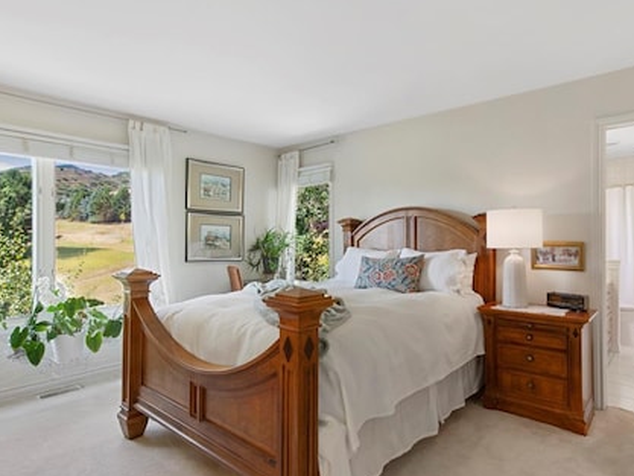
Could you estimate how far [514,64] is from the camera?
2.58 meters

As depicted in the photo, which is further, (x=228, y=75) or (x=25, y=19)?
(x=228, y=75)

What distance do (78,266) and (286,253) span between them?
2145mm

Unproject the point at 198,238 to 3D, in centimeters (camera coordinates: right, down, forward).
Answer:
(-131, -1, 458)

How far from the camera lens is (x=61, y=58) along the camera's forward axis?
2.77 m

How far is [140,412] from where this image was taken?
2.57 meters

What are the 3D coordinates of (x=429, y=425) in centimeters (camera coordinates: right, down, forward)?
(68, 111, 231)

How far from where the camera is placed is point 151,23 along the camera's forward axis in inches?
89.8

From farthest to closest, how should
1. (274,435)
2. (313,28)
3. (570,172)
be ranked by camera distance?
(570,172), (313,28), (274,435)

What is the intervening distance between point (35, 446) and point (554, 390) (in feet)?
10.6

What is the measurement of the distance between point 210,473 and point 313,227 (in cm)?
320

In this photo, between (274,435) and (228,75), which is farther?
(228,75)

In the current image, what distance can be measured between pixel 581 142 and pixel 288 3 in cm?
234

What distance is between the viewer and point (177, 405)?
90.3 inches

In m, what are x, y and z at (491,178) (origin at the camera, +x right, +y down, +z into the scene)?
(1.54, -0.52, 3.27)

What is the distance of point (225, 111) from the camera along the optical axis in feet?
12.6

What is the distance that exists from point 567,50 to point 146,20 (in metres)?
2.58

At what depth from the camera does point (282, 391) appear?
5.23 feet

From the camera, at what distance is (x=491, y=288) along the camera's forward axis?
10.3 feet

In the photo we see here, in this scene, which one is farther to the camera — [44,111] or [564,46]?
[44,111]

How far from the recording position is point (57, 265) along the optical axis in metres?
3.70

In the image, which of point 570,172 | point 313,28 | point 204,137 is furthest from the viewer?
point 204,137

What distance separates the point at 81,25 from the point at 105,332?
90.6 inches
